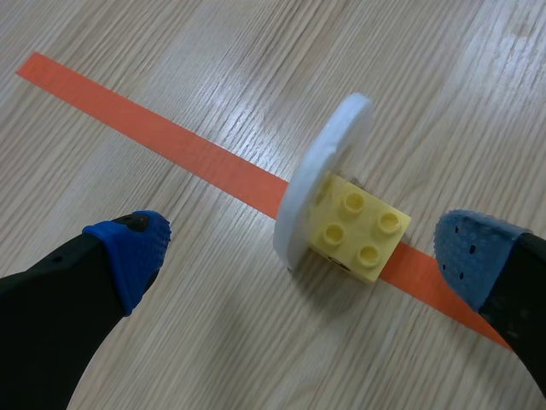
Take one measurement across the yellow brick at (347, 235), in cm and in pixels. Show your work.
Real span: about 3.4 cm
Endpoints: (332, 262), (371, 194)
Span in the image = sqrt((371 - 332)^2 + (262 - 194)^2) = 78 px
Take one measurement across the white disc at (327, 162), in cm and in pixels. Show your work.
Real span: about 5.6 cm
Endpoints: (277, 252), (365, 96)
Span in the image = sqrt((365 - 277)^2 + (252 - 96)^2) = 179 px
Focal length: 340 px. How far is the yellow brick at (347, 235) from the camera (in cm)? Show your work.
Distance from the camera = focal length * real span / span in the image = 340 * 3.4 / 78 = 14.8 cm
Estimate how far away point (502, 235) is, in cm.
8.1
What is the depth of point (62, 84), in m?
0.221
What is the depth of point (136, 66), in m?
0.215
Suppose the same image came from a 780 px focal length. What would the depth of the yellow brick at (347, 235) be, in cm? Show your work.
Distance from the camera = focal length * real span / span in the image = 780 * 3.4 / 78 = 34.0 cm
